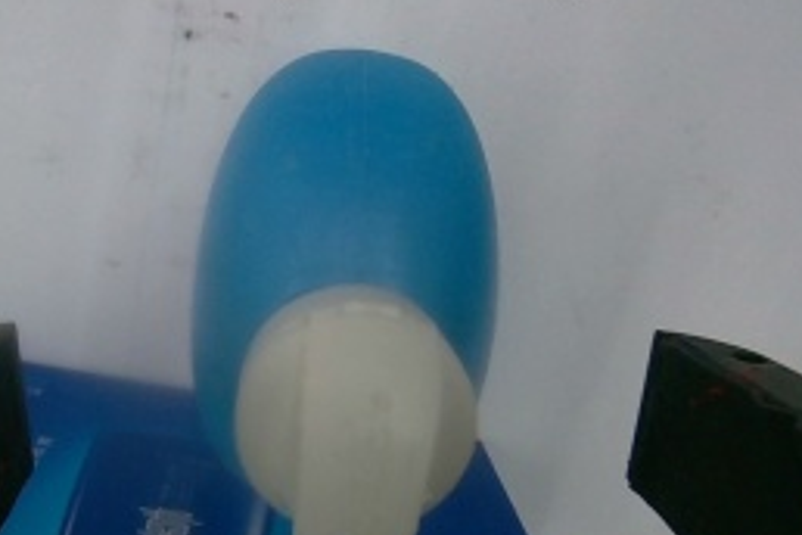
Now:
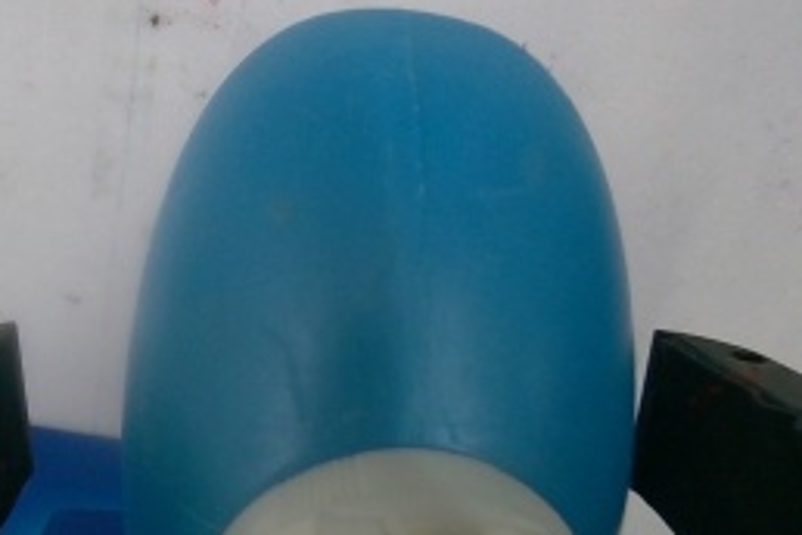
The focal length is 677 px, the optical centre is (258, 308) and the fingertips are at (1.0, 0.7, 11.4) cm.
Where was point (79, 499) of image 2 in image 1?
[119, 423]
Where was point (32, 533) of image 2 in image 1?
[82, 446]
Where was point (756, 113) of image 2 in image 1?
[676, 119]
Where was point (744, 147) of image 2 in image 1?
[668, 147]
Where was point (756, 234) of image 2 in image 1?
[679, 219]
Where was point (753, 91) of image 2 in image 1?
[674, 101]
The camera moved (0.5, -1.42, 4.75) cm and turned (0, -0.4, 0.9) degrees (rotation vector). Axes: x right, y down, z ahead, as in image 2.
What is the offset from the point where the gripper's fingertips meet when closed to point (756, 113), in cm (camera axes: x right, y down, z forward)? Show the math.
Same point in image 1: (676, 119)
Lens distortion: small
Corrected for the turn = (676, 119) rotated by (0, 0.4, -0.9) degrees = (680, 112)
Shift in x = 680 − 756 = -76 px
Pixels from centre = 680 − 258 = 422 px
Depth = (focal length × move right − pixels from centre × move ahead) ÷ shift = (677 × 0.5 − 422 × 4.75) ÷ (-76) = (338.5 − 2004.5) ÷ (-76) = -1666 ÷ (-76) = 21.9 cm
Right of the camera ≈ 16.3 cm
Down from the camera ≈ -6.4 cm
From the fingertips = (right, down, depth) − fingertips = (16.3, -6.4, 21.9) − (1.0, 0.7, 11.4) = (15.3, -7.1, 10.5) cm
Would closing now pinch that exact spot? no
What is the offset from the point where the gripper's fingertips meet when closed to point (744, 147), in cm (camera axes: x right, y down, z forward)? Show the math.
Same point in image 1: (668, 147)
Lens distortion: small
Corrected for the turn = (668, 147) rotated by (0, 0.4, -0.9) degrees = (672, 140)
Shift in x = 672 − 744 = -72 px
Pixels from centre = 672 − 258 = 414 px
Depth = (focal length × move right − pixels from centre × move ahead) ÷ shift = (677 × 0.5 − 414 × 4.75) ÷ (-72) = (338.5 − 1966.5) ÷ (-72) = -1628 ÷ (-72) = 22.6 cm
Right of the camera ≈ 16.4 cm
Down from the camera ≈ -5.4 cm
From the fingertips = (right, down, depth) − fingertips = (16.4, -5.4, 22.6) − (1.0, 0.7, 11.4) = (15.4, -6.1, 11.2) cm
Would closing now pinch that exact spot? no
